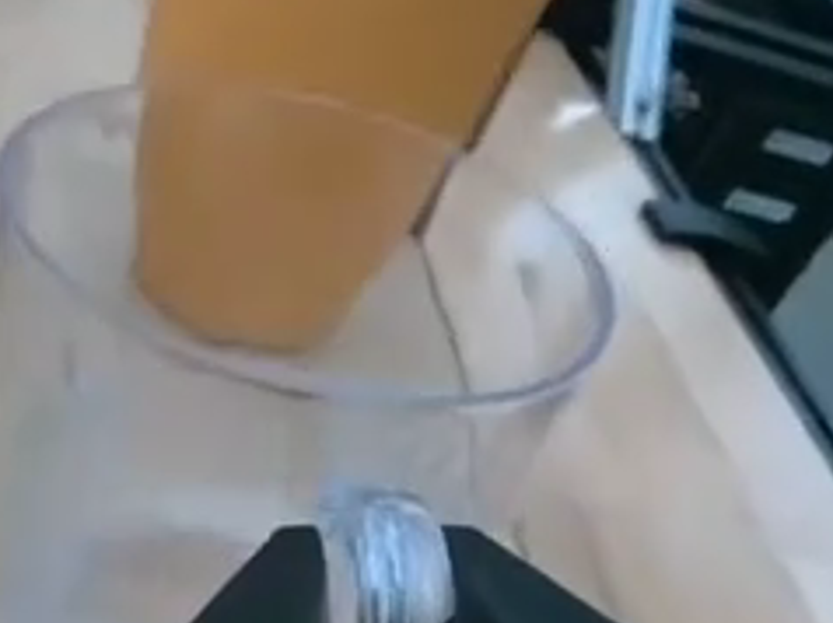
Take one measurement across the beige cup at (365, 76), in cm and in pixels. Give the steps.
True size ~ 6.5 cm
Edge pixels: (148, 41), (493, 98)
Size in pixels = sqrt((493 - 148)**2 + (98 - 41)**2) = 350 px
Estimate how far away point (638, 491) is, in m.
0.33
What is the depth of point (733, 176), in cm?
69.3
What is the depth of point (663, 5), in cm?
55.9
